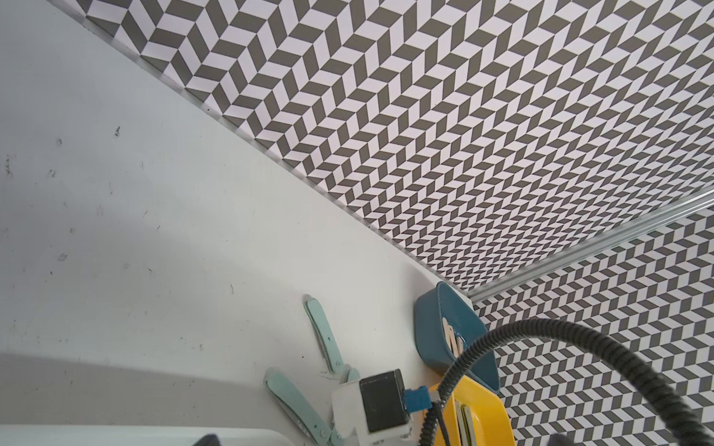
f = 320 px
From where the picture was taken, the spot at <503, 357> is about 36 in away.
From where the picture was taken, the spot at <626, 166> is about 25 in away.
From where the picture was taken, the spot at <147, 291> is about 11 in away.
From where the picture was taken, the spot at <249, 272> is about 15 in away.
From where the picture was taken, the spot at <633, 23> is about 17 in away.
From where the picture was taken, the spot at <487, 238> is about 31 in away.
